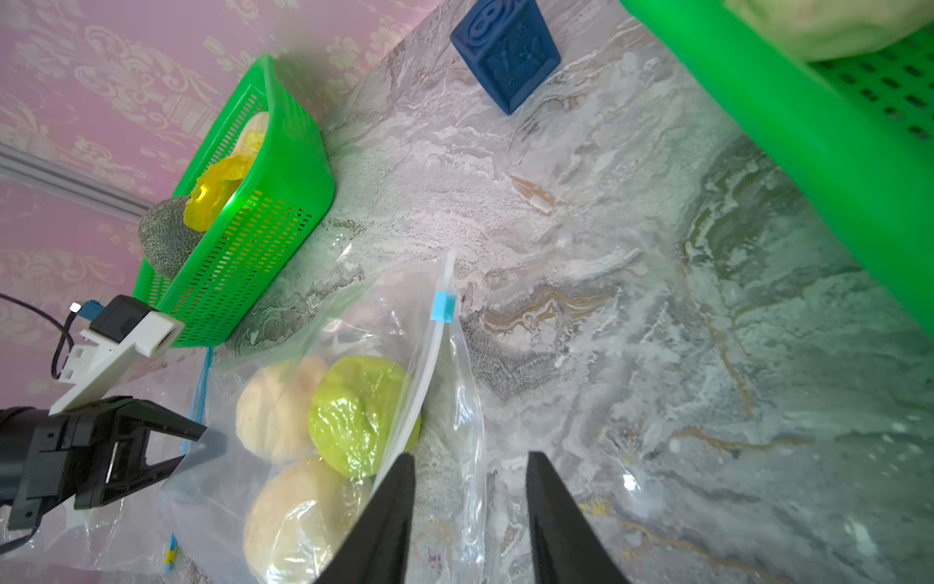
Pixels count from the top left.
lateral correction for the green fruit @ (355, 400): left
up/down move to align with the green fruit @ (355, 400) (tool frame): down: 0.059 m
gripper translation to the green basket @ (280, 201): left: 0.208 m, then up: 0.005 m, then forward: 0.295 m
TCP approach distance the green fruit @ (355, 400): 0.087 m
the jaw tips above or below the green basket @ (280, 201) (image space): below
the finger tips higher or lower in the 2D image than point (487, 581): higher
